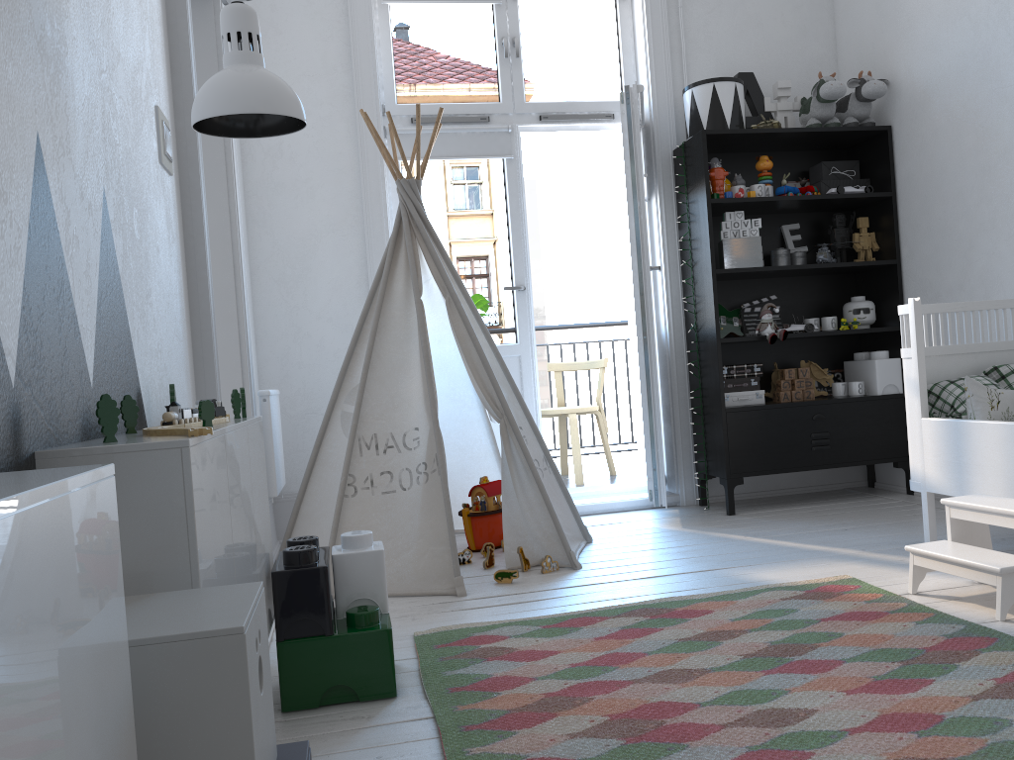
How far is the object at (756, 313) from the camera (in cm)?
412.6
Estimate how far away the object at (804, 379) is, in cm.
412.2
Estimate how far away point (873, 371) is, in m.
4.030
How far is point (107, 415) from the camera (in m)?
1.130
